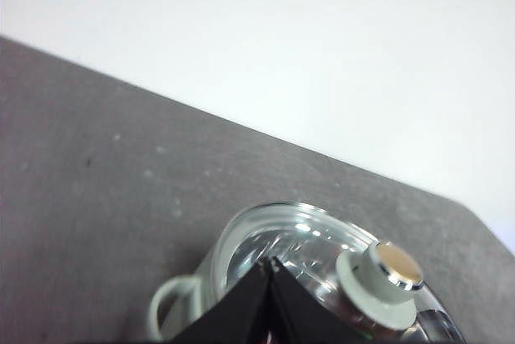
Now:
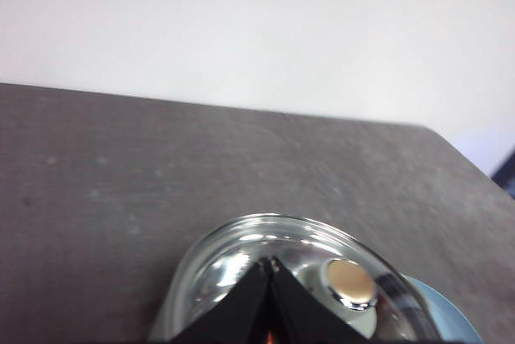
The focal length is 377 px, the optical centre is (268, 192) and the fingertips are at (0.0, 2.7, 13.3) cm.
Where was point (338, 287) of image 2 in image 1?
[387, 264]
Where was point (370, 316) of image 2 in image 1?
[411, 306]
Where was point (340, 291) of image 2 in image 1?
[389, 266]
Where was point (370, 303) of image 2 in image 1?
[417, 286]
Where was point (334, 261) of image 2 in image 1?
[384, 244]
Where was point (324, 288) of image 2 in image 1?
[372, 264]
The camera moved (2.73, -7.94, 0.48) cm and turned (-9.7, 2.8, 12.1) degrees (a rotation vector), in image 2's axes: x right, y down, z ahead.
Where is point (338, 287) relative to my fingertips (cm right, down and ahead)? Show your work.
In image 1: (387, 264)
Lens distortion: small
Without the rotation = (387, 264) rotated by (9.7, -2.8, -12.1) degrees = (371, 175)
Shift in y = 175 - 287 = -112 px
Pixels from centre = 175 - 192 = -17 px
Depth = (focal length × move down - pixels from centre × move ahead) / shift = (377 × (-7.94) - (-17) × 0.48) / (-112) = (-2993.38 - (-8.16)) / (-112) = -2985.22 / (-112) = 26.7 cm
Right of the camera = (x - centre x) × depth / focal length = (338 - 268) × 26.7 / 377 = 5.0 cm
Down from the camera = (y - centre y) × depth / focal length = (287 - 192) × 26.7 / 377 = 6.7 cm
Offset = (right, down, depth) - fingertips = (5.0, 6.7, 26.7) - (0.0, 2.7, 13.3) = (5.0, 4.0, 13.4) cm
Would the fingertips close on that exact spot? no
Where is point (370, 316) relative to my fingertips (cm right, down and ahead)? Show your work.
In image 1: (411, 306)
Lens distortion: small
Without the rotation = (411, 306) rotated by (9.7, -2.8, -12.1) degrees = (400, 210)
Shift in y = 210 - 316 = -106 px
Pixels from centre = 210 - 192 = 18 px
Depth = (focal length × move down - pixels from centre × move ahead) / shift = (377 × (-7.94) - 18 × 0.48) / (-106) = (-2993.38 - 8.64) / (-106) = -3002.02 / (-106) = 28.3 cm
Right of the camera = (x - centre x) × depth / focal length = (370 - 268) × 28.3 / 377 = 7.7 cm
Down from the camera = (y - centre y) × depth / focal length = (316 - 192) × 28.3 / 377 = 9.3 cm
Offset = (right, down, depth) - fingertips = (7.7, 9.3, 28.3) - (0.0, 2.7, 13.3) = (7.7, 6.6, 15.0) cm
Would the fingertips close on that exact spot? no
